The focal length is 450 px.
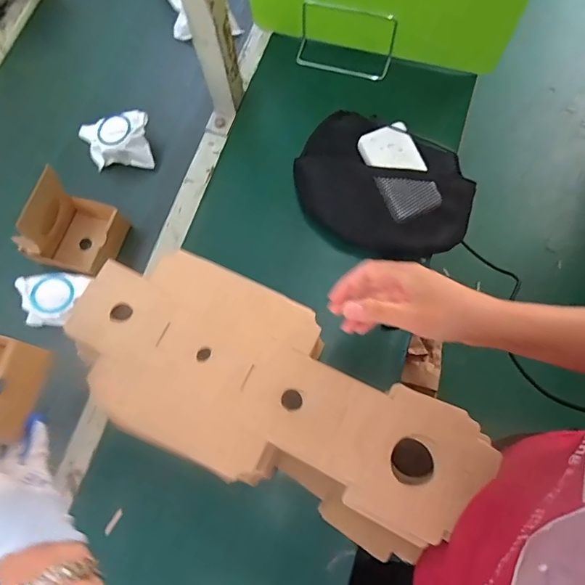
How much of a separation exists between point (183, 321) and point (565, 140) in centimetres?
155.0

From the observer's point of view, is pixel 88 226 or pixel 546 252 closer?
pixel 88 226

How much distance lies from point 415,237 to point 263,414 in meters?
0.323

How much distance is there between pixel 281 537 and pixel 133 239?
50.3cm

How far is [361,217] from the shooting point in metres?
0.631

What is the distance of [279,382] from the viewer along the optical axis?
0.472 m

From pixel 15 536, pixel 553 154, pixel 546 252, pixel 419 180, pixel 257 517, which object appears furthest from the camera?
pixel 546 252

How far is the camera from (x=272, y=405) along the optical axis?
0.465 metres

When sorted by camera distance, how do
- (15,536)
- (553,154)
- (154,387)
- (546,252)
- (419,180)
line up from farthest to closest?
1. (546,252)
2. (553,154)
3. (419,180)
4. (154,387)
5. (15,536)

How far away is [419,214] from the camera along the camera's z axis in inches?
24.22

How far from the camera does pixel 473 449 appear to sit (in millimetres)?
441

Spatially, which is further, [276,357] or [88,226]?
[88,226]

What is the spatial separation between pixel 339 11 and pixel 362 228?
0.335m

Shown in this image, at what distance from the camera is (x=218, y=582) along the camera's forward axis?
60.3 cm

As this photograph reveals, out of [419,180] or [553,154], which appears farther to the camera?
[553,154]

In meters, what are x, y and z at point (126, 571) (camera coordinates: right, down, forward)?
(-0.203, 0.342, 0.551)

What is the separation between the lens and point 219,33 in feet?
1.886

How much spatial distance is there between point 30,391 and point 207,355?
0.202 m

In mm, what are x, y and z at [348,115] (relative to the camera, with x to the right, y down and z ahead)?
(84, -268, 683)

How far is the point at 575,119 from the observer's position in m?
1.534

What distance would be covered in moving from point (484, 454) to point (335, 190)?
0.383m

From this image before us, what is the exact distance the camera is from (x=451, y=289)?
15.28 inches

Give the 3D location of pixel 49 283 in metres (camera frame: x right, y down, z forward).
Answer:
(-0.331, -0.012, 0.614)
